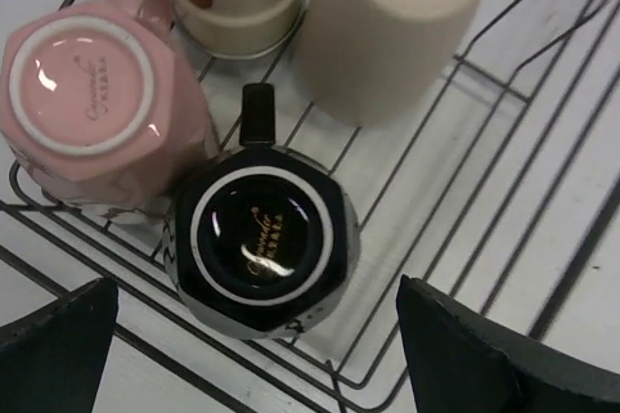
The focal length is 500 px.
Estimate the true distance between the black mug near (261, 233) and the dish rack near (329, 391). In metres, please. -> 0.16 m
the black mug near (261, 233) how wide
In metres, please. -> 0.06 m
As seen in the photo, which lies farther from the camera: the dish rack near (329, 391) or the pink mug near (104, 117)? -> the dish rack
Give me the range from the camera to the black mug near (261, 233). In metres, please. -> 0.16 m
